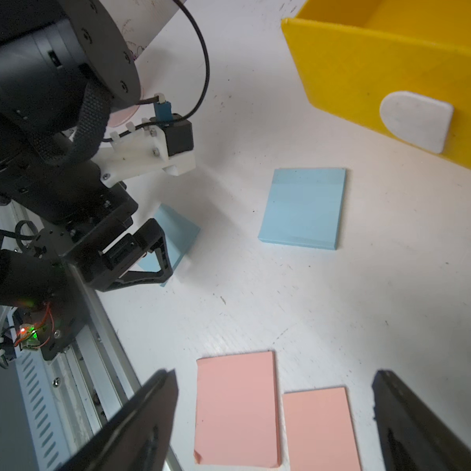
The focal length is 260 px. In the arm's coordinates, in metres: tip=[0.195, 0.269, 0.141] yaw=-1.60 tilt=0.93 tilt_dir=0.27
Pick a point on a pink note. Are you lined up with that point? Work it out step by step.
Pink note: pixel (235, 411)
Where the gripper would land if lowered vertically: (330, 371)
Error right in the image: about -0.082 m
Error up in the image: about -0.031 m
Image right, in the arm's axes = (cos(yaw), sin(yaw)) = (cos(-1.60), sin(-1.60)) = (-0.029, -1.000)
Image up, in the arm's axes = (-sin(yaw), cos(yaw)) = (1.000, -0.029)
Move = error right * image right + error up * image up = -0.082 * (-0.029, -1.000) + (-0.031) * (1.000, -0.029) = (-0.029, 0.083) m
Goal = tip + move = (0.195, 0.269) + (-0.029, 0.083) = (0.166, 0.352) m
Distance to move = sqrt((-0.029)^2 + 0.083^2) = 0.088 m
Lined up (within 0.02 m)? 0.088 >= 0.02, so no
